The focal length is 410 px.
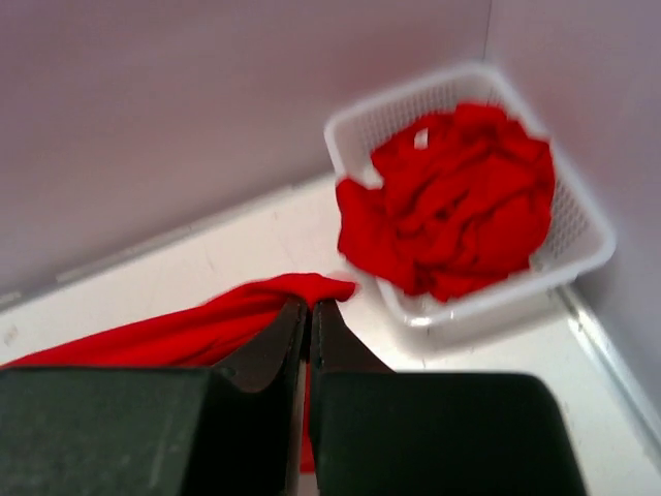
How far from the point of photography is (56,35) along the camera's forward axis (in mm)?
411

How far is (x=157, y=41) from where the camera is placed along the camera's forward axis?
0.445 metres

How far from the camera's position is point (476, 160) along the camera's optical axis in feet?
1.719

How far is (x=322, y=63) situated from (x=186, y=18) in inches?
6.85

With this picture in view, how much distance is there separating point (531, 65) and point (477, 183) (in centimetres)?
15.8

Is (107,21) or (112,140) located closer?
(107,21)

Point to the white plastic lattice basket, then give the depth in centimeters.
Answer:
(578,243), 48.5 centimeters

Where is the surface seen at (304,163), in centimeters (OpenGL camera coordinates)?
(-4.5, 15.1, -67.7)

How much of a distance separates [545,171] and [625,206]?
9.5cm

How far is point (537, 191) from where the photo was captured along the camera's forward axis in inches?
19.03

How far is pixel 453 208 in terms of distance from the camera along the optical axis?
519mm

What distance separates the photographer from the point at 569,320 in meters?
0.516

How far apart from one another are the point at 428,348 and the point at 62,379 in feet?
1.760

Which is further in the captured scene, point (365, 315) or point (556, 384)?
point (365, 315)

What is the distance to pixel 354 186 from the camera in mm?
550

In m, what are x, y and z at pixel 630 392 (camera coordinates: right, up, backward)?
(0.353, -0.162, -0.471)

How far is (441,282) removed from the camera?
0.521m

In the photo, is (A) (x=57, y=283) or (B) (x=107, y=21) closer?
(B) (x=107, y=21)
